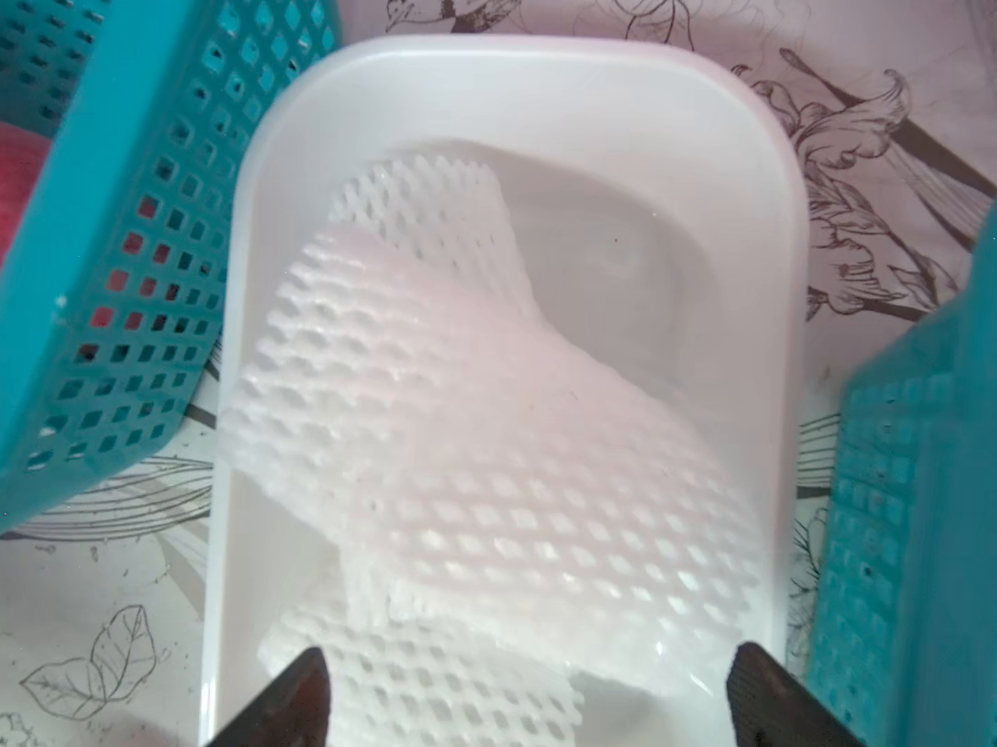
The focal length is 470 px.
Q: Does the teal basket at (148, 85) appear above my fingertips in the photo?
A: Yes.
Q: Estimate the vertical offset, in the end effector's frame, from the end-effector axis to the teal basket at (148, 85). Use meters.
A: In the gripper's own frame, the vertical correction needed to align with the teal basket at (148, 85) is 0.101m up.
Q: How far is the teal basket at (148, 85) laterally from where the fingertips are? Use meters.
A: The arm's lateral step to align the jaws with the teal basket at (148, 85) is 0.081m left.
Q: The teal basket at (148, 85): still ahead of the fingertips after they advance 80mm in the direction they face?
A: No
